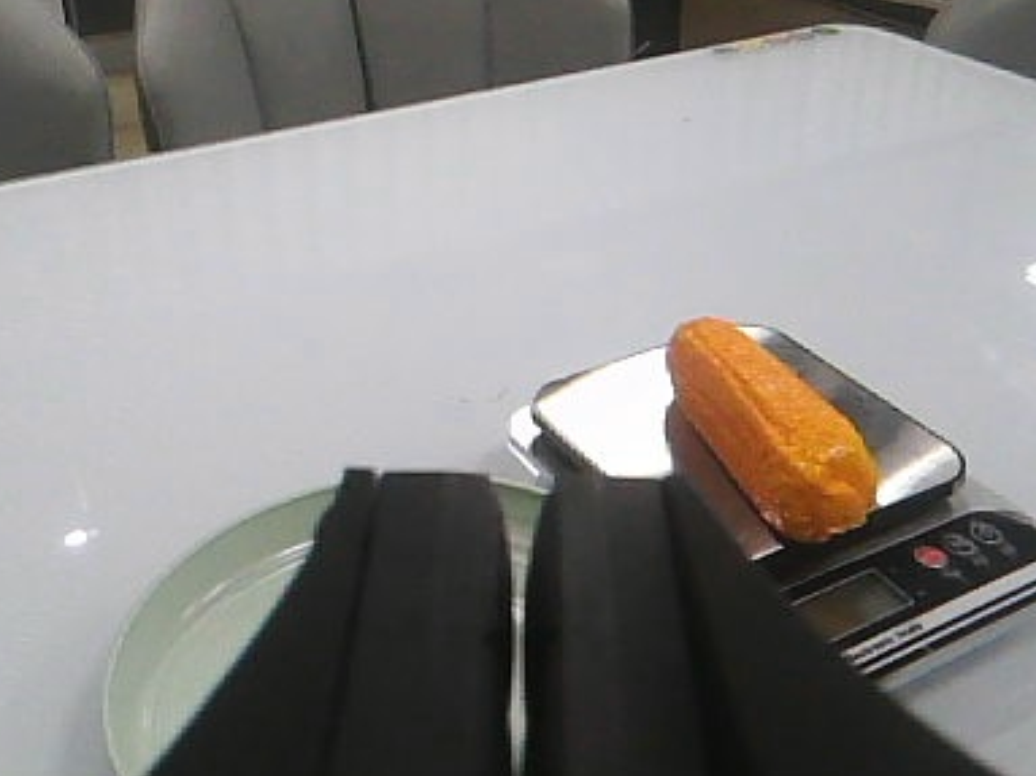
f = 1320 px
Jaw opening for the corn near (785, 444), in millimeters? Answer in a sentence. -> To grasp the corn near (785, 444), the gripper must open about 46 mm.
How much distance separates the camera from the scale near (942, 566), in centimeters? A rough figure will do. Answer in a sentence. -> The scale near (942, 566) has a depth from the camera of 50 cm.
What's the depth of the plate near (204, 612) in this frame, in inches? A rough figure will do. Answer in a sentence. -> The plate near (204, 612) lies at roughly 19 in from the camera.
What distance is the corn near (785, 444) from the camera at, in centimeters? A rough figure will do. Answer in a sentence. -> The distance from the camera to the corn near (785, 444) is 47 cm.
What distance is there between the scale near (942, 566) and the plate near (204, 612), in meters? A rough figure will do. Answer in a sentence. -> The distance from the scale near (942, 566) to the plate near (204, 612) is 0.27 m.
